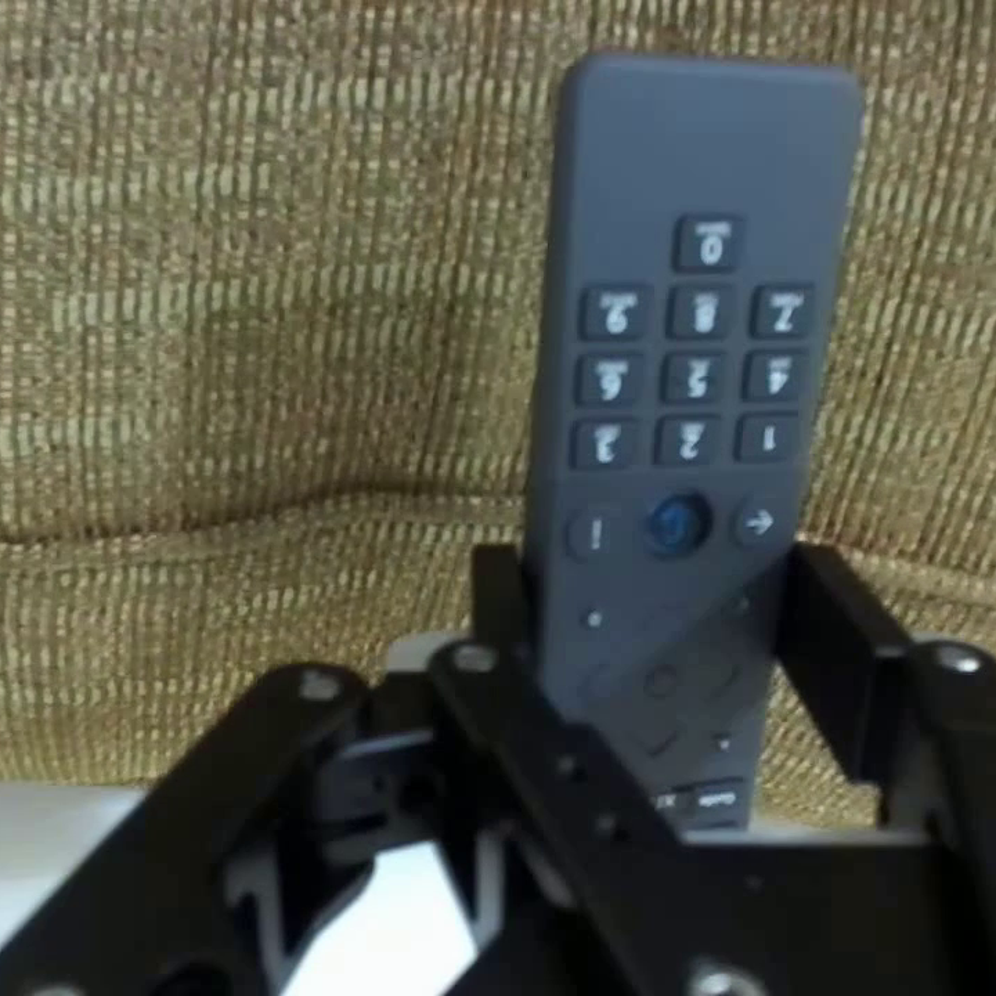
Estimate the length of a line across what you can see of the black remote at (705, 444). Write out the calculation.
Actual size ≈ 4.3 cm
Edge pixels: (533, 429), (809, 453)
Apparent size = √((809 - 533)² + (453 - 429)²) = 277 px
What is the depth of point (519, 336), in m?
0.208
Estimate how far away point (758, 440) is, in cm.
15.2
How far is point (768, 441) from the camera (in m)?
0.152
